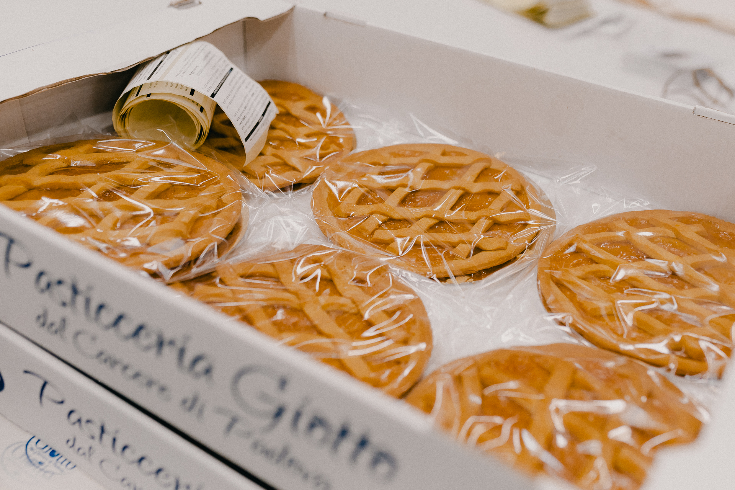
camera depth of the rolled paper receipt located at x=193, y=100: 75.2 cm
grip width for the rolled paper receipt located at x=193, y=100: 9.7 cm
